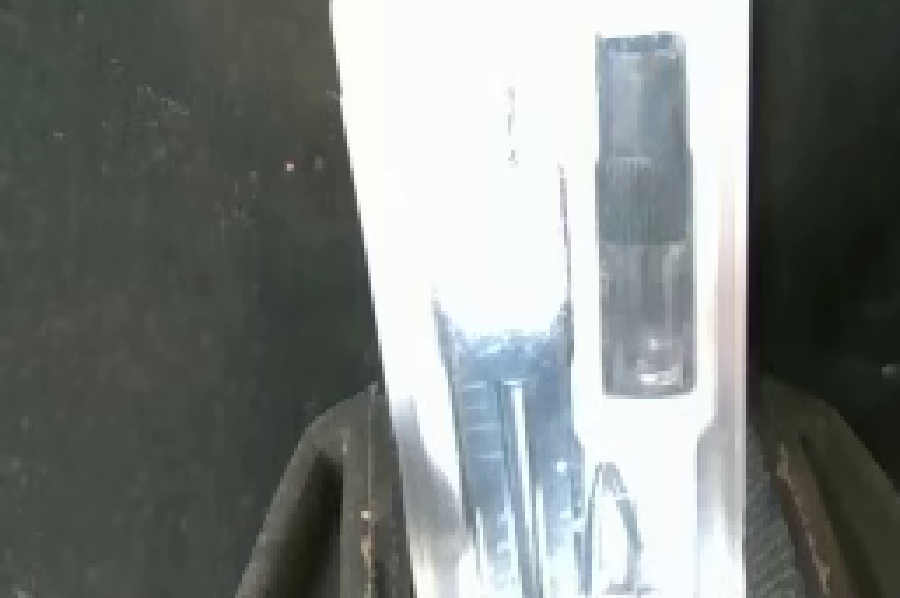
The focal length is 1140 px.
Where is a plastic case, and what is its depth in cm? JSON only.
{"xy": [544, 29], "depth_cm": 9.6}
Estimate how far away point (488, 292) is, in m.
0.103
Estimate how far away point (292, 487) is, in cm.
10.2
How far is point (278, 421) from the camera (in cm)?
12.0
